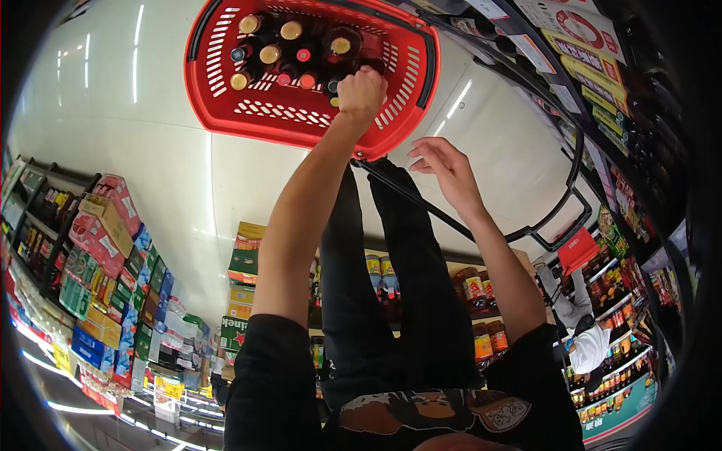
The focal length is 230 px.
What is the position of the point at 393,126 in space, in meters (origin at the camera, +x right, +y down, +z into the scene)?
(0.088, -0.196, 0.460)

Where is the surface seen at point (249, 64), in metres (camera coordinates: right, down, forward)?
(-0.242, -0.363, 0.412)

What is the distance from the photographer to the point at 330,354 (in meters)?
0.463

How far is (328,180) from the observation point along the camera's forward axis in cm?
30.2

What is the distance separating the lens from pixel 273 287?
234 mm

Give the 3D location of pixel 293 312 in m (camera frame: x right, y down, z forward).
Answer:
(-0.063, 0.099, 0.227)

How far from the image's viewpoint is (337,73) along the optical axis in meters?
0.438

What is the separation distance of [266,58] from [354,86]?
0.658 ft

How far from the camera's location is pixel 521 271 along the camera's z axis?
26.9cm

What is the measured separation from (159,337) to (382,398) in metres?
1.836

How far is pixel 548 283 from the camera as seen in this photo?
1.486m

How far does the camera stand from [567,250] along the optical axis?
1253 millimetres

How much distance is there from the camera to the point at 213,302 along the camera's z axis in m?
1.762

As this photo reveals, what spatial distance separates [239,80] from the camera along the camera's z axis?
376 millimetres
